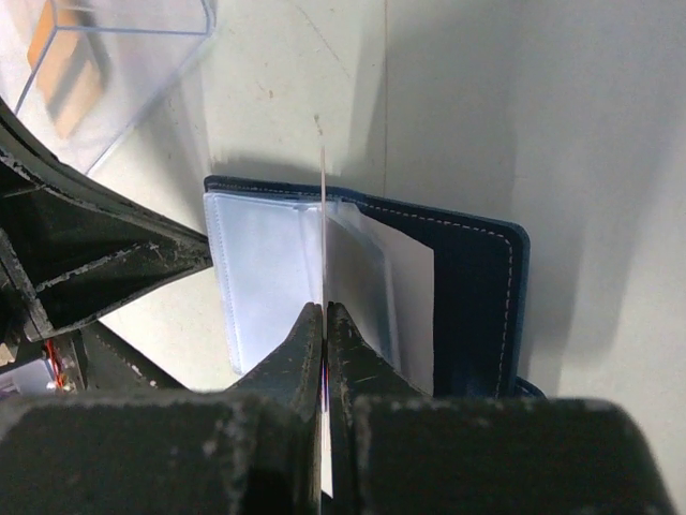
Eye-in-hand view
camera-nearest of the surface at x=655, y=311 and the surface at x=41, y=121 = surface at x=655, y=311
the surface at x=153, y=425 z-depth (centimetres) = 3.3
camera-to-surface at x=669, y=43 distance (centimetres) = 9.9
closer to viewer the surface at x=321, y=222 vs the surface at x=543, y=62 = surface at x=543, y=62
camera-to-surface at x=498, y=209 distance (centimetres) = 13.4
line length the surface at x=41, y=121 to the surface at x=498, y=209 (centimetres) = 35.7
